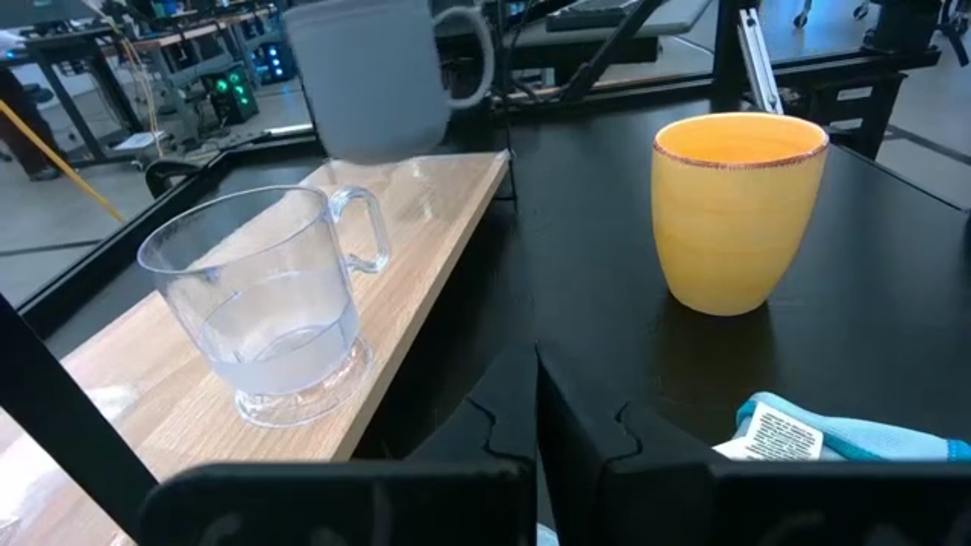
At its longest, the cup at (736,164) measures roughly 0.123 metres.
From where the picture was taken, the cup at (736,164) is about 0.239 metres away.
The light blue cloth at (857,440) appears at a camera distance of 0.185 metres.
